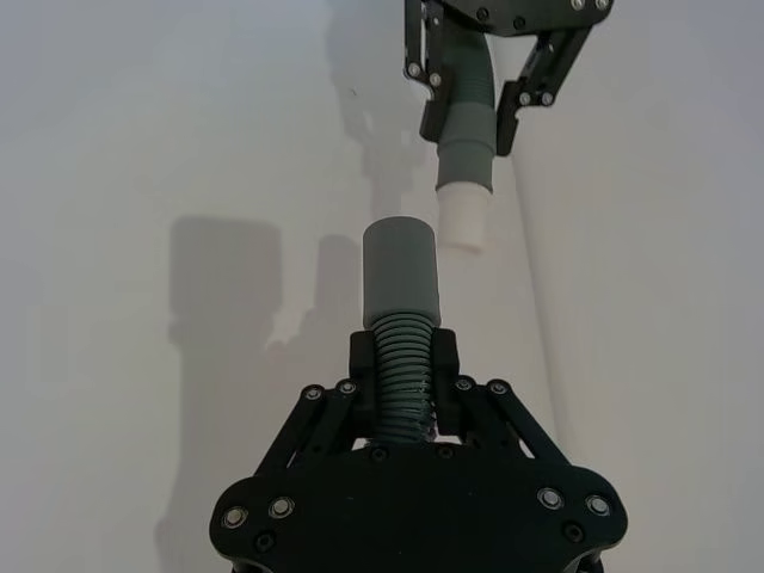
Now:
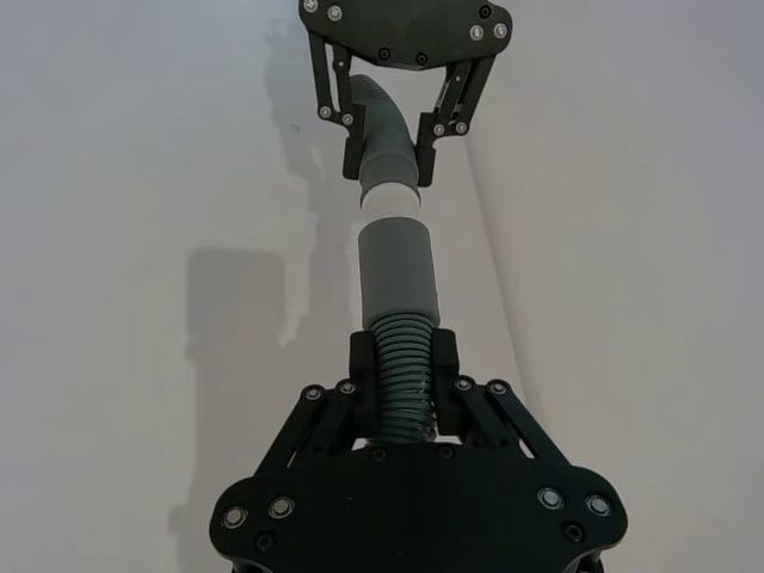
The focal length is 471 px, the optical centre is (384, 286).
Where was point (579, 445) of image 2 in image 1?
[598, 446]
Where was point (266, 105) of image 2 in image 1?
[327, 65]
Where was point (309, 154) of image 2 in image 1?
[365, 121]
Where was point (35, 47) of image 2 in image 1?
out of view
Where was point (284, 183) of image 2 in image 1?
[339, 147]
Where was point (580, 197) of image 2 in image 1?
[626, 197]
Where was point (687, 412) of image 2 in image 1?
[718, 423]
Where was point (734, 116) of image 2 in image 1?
out of view
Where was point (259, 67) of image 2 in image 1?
[322, 26]
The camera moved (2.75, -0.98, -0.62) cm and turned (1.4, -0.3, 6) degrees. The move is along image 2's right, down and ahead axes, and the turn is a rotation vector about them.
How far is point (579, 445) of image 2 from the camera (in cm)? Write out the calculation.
Same point in image 1: (598, 446)
Lens distortion: small
Without the rotation = (598, 446) rotated by (-1.4, 0.3, -6) degrees = (619, 436)
Disparity in x = 619 - 579 = 40 px
Pixels from centre = 619 - 384 = 235 px
Depth = (focal length * move right - pixels from centre * move ahead) / disparity = (471 * 2.75 - 235 * (-0.62)) / 40 = (1295.25 - (-145.7)) / 40 = 1440.95 / 40 = 36.0 cm
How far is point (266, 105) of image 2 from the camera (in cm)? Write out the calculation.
Same point in image 1: (327, 65)
Lens distortion: small
Without the rotation = (327, 65) rotated by (-1.4, 0.3, -6) degrees = (308, 86)
Disparity in x = 308 - 266 = 42 px
Pixels from centre = 308 - 384 = -76 px
Depth = (focal length * move right - pixels from centre * move ahead) / disparity = (471 * 2.75 - (-76) * (-0.62)) / 42 = (1295.25 - 47.12) / 42 = 1248.13 / 42 = 29.7 cm
